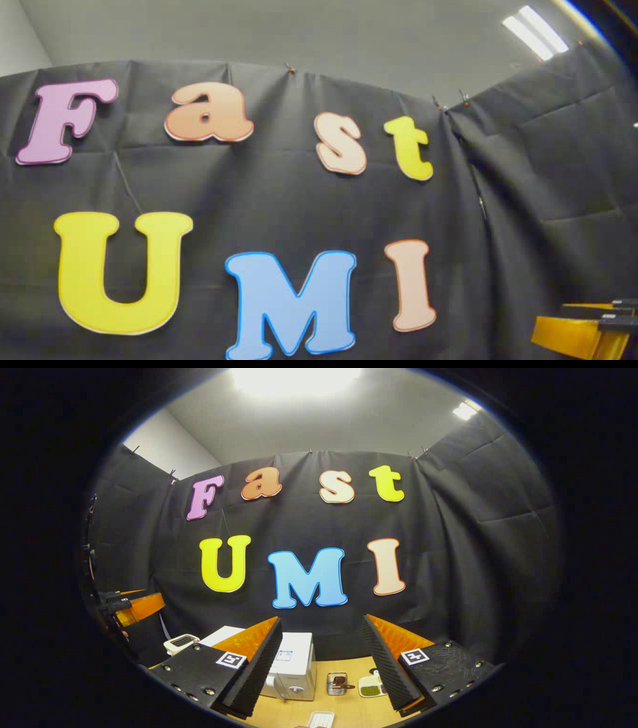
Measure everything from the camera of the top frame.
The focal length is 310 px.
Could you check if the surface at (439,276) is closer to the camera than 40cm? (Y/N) N
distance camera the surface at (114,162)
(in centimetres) 68.8cm
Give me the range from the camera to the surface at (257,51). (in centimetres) 218.7cm
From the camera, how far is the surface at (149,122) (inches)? 31.4in
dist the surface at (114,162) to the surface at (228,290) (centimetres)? 50.9cm
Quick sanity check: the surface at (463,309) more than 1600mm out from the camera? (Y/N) N
